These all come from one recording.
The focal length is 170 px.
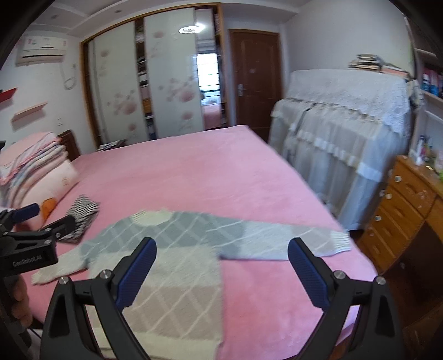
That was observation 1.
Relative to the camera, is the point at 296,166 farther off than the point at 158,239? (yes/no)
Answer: Yes.
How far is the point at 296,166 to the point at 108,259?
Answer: 154 centimeters.
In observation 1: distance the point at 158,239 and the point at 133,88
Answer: 220 centimeters.
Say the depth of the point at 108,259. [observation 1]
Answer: 43 centimeters.
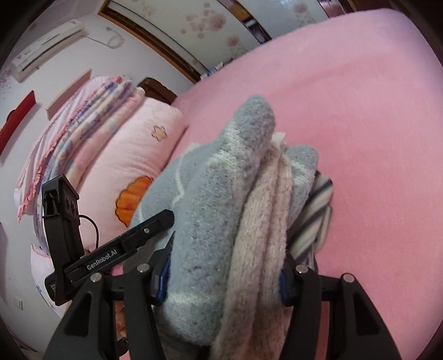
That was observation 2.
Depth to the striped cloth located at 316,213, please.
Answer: 13 centimeters.
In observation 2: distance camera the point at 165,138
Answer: 55 centimeters.
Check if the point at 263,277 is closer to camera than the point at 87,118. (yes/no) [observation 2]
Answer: Yes.
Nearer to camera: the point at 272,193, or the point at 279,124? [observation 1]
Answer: The point at 272,193.
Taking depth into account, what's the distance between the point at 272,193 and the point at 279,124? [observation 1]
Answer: 143 centimeters.
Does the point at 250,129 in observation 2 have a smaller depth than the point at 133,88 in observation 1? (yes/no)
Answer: Yes.
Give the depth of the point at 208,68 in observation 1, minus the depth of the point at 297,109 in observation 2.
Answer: 167 centimeters.
